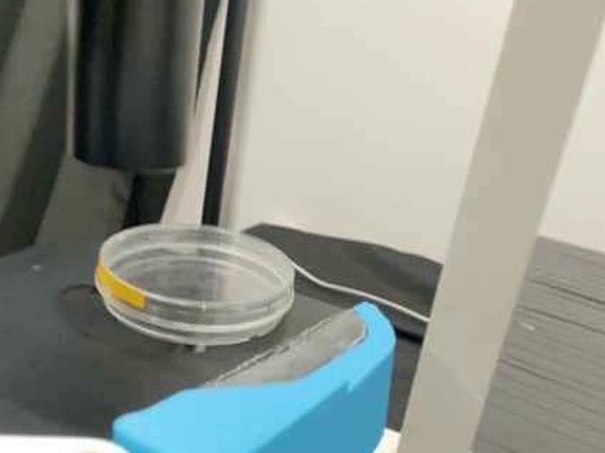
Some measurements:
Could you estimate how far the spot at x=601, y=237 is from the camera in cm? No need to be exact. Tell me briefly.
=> 75cm.
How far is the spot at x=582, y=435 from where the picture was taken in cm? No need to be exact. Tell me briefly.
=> I'd estimate 32cm.
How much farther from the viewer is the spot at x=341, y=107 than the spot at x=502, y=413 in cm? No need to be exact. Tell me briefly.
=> It's 48cm farther away.
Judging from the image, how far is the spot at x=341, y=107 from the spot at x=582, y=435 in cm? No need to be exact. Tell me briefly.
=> 55cm or so.
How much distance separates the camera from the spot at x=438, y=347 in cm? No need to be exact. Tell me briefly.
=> Close to 20cm.
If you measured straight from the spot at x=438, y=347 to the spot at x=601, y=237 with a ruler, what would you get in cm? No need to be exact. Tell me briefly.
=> Just about 63cm.
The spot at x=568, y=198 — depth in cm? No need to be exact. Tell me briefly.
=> It's 76cm away.
